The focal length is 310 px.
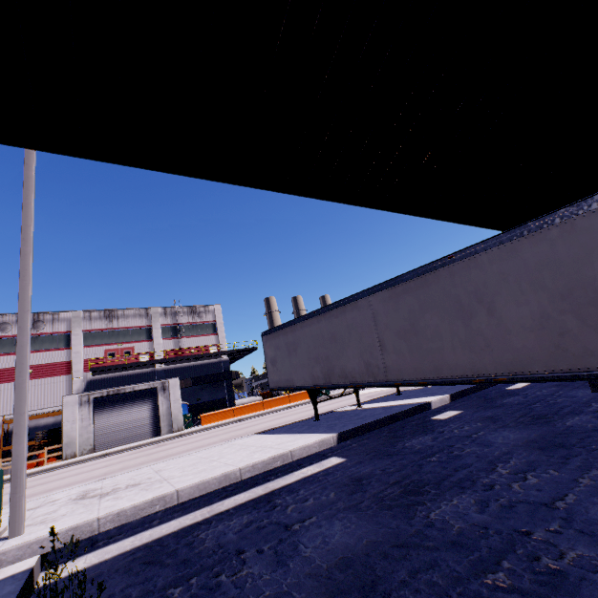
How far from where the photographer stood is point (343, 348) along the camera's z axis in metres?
10.1

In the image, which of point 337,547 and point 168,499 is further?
point 168,499

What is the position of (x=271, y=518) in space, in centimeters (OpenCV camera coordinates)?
(-45, 361, 500)

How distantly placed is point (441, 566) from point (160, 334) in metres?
39.3

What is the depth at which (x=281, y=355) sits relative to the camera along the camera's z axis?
1362 centimetres

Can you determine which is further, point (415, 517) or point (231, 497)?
point (231, 497)

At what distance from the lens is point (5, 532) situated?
5.44 metres

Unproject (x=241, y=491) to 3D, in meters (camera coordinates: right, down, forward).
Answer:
(-1.23, 4.10, 6.47)

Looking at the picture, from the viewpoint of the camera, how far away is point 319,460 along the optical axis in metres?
7.56

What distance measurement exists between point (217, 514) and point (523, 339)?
650 cm

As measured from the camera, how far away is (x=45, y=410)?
30144mm

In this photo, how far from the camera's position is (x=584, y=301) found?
4998 millimetres

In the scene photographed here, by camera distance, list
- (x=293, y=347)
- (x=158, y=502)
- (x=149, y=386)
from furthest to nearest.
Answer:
(x=149, y=386) > (x=293, y=347) > (x=158, y=502)

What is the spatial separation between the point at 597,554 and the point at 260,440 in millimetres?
8218

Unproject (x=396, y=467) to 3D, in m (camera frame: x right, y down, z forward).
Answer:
(1.98, 3.43, 6.18)

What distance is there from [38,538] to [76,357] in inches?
1356

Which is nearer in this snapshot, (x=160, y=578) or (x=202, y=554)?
(x=160, y=578)

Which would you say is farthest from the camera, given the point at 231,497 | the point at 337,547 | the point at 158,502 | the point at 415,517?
the point at 231,497

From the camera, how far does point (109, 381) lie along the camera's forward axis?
33599mm

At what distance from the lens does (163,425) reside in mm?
27791

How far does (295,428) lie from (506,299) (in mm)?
7934

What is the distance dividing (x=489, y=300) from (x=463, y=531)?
4.18 meters

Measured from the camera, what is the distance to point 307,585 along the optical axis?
3.30 metres
